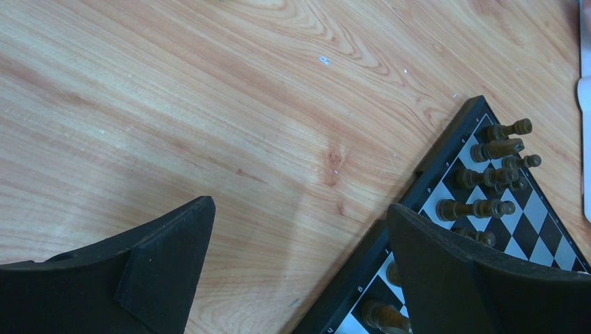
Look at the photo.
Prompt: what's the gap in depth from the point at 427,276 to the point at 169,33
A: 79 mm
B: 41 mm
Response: A

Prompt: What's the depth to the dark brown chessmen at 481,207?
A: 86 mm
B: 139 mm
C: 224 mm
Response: C

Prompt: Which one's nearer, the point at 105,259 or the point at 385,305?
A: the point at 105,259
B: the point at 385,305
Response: A

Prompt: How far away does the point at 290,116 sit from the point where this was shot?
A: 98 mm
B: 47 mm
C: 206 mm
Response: C

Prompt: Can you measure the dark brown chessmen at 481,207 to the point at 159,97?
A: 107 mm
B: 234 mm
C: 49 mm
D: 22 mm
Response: B

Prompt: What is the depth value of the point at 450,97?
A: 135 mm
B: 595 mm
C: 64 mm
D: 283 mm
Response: D

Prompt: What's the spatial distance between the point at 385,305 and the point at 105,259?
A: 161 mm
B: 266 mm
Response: A

